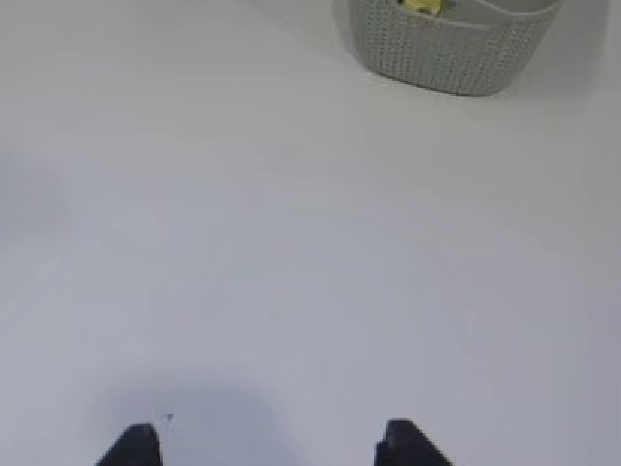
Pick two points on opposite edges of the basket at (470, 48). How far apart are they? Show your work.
Physical span ≈ 13.6 cm
Edge pixels: (352, 26), (546, 26)
Span in pixels = 546 - 352 = 194 px
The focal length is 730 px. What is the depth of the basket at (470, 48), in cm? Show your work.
Depth = focal length · physical span / span in pixels = 730 · 13.6 / 194 = 51.2 cm
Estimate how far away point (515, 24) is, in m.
0.478
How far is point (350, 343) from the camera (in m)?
0.463
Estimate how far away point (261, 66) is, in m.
0.576
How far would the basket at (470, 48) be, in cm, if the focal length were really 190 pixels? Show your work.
Depth = focal length · physical span / span in pixels = 190 · 13.6 / 194 = 13.3 cm
